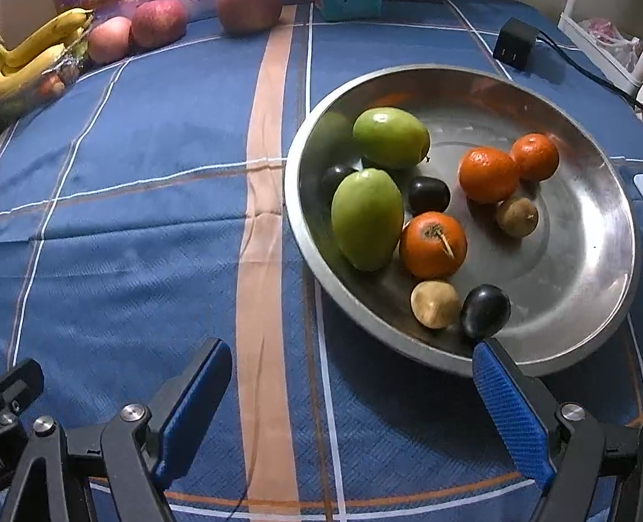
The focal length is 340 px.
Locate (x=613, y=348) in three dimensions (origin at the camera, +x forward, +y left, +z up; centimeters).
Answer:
(15.1, -18.1, -5.8)

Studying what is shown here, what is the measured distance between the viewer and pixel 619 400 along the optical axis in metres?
0.136

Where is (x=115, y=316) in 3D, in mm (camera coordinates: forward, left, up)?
(187, 132, -36)

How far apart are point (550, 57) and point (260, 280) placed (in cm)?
42.3

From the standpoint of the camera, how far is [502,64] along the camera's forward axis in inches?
11.15

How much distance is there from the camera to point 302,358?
17.0 centimetres

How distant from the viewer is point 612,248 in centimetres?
16.3

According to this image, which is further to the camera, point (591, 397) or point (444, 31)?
point (444, 31)

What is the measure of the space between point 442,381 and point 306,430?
0.236ft

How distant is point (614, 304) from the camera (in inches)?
5.35

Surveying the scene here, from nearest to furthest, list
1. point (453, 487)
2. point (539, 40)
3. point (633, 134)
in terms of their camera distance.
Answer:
1. point (453, 487)
2. point (633, 134)
3. point (539, 40)

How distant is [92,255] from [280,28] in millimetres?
310

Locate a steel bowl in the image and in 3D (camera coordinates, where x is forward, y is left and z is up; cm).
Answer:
(591,223), at (18.5, -19.0, 2.5)

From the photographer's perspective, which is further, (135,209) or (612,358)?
(135,209)

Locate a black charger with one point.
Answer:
(516, 42)

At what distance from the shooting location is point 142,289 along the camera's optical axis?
0.637 ft

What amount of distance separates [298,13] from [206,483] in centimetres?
47.9

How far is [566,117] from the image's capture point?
0.198 meters

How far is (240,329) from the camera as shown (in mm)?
180
